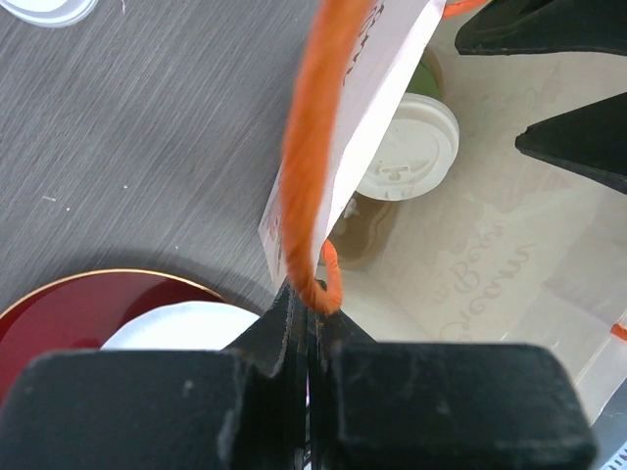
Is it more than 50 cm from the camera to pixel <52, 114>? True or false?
False.
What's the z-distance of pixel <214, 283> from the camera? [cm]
39.3
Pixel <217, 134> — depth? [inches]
14.1
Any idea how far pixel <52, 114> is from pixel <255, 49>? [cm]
18.5
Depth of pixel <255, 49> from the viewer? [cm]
34.5
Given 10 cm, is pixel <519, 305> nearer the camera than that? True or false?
False.
